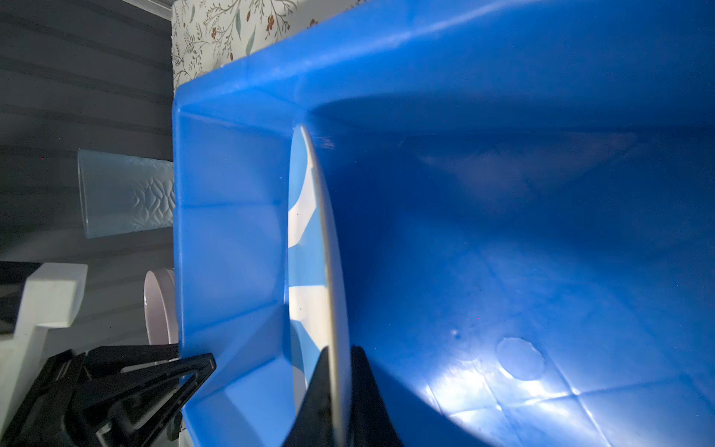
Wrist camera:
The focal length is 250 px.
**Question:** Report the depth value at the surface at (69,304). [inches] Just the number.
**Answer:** 6.4

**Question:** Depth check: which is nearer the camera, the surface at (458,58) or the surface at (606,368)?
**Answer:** surface at (458,58)

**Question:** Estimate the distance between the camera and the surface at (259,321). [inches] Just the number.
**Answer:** 9.2

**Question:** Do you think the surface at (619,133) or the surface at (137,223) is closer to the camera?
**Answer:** surface at (619,133)

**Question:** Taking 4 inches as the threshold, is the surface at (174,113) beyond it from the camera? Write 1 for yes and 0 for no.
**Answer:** 1

